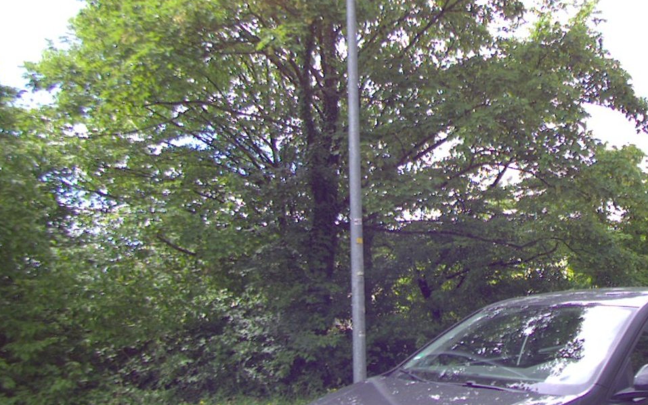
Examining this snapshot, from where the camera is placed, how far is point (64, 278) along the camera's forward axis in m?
9.31

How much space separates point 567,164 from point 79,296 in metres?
6.70

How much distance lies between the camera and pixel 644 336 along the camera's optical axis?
3057 millimetres

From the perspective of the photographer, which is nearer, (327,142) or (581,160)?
(581,160)

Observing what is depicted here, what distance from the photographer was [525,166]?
363 inches

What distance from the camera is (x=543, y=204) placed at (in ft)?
35.6

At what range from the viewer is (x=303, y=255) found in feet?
35.6

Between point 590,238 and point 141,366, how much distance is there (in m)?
7.06

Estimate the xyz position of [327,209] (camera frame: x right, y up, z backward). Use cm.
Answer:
(9, -13, -1189)

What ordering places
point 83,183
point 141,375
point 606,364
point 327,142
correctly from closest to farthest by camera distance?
1. point 606,364
2. point 141,375
3. point 327,142
4. point 83,183

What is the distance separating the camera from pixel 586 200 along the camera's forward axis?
940cm

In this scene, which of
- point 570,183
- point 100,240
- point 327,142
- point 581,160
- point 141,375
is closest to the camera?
point 570,183

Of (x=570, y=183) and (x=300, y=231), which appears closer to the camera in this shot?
(x=570, y=183)

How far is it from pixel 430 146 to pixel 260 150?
190 inches

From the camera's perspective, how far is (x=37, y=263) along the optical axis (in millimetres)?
9283

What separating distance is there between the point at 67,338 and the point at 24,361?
878mm

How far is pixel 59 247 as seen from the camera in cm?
992

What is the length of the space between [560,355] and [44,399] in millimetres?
6835

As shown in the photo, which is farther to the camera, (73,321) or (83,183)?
(83,183)

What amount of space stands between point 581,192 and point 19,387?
7.56m

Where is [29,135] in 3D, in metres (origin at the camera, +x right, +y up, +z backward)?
(-5.16, 1.09, -13.04)

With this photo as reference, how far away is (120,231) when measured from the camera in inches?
377

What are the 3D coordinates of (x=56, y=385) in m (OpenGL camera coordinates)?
(-3.30, -2.22, -8.78)
